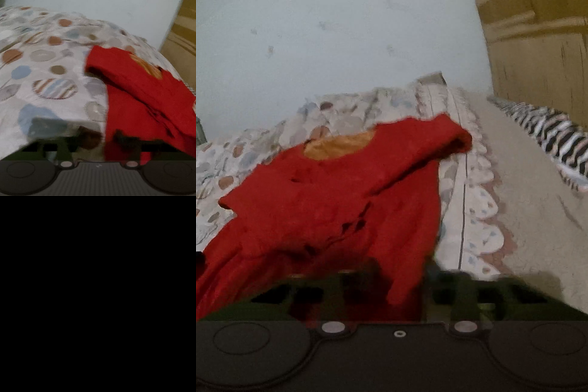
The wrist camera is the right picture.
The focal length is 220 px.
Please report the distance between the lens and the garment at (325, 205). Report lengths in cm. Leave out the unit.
24.2
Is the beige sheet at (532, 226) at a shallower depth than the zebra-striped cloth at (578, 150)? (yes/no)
yes
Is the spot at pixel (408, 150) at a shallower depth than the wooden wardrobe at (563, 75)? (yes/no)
yes
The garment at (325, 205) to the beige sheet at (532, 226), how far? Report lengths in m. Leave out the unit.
0.209
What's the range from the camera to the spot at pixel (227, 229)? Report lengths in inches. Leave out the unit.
11.1
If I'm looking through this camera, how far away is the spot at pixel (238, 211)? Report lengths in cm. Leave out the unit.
29.7
